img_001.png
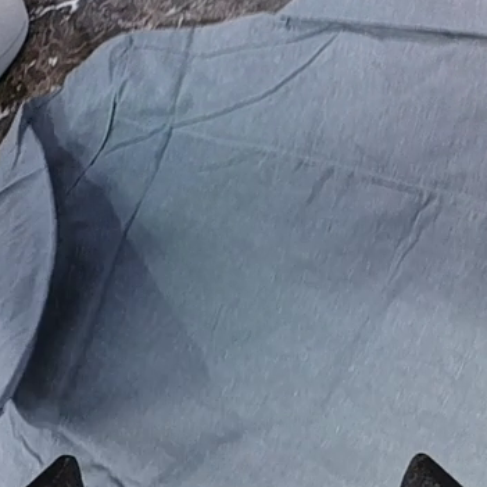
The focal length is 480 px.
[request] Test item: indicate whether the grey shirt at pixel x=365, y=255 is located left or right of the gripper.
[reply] It's right for the grey shirt at pixel x=365, y=255.
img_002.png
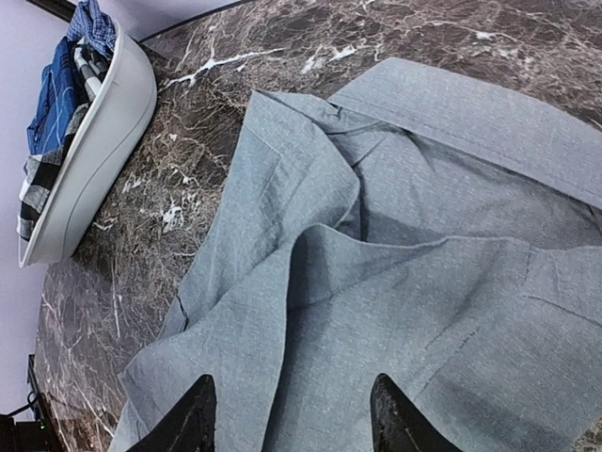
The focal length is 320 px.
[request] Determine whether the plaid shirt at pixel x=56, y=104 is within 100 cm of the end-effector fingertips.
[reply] yes
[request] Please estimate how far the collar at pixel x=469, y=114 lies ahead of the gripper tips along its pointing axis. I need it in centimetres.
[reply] The collar at pixel x=469, y=114: 8.3 cm.
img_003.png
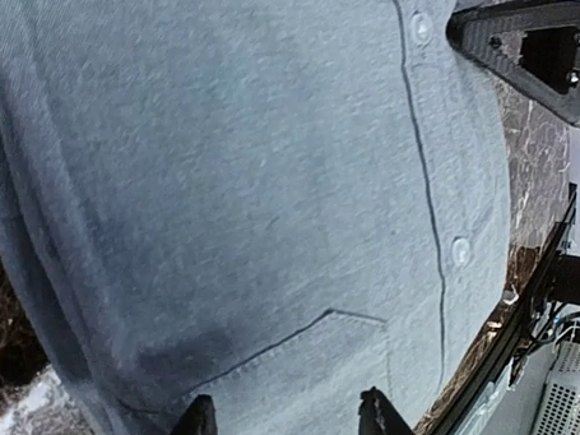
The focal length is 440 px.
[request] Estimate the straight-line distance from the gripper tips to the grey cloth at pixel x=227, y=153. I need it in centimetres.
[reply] Around 6.3 cm to the grey cloth at pixel x=227, y=153.
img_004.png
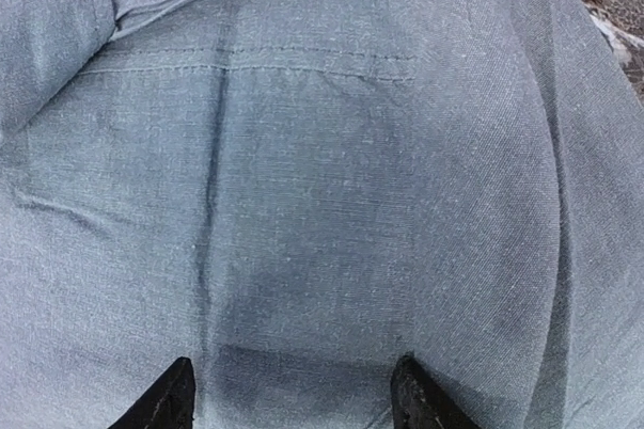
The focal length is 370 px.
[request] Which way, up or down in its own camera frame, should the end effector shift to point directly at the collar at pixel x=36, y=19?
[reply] In the picture, up.
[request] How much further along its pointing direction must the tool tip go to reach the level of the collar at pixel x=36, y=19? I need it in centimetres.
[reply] Around 4.3 cm to go.
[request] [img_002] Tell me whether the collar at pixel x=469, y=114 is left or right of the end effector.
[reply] Easy: right.
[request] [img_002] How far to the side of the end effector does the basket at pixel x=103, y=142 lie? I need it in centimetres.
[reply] Maybe 20.4 cm to the left.
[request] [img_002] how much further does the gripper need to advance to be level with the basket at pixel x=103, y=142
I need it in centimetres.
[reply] Approximately 24.4 cm.
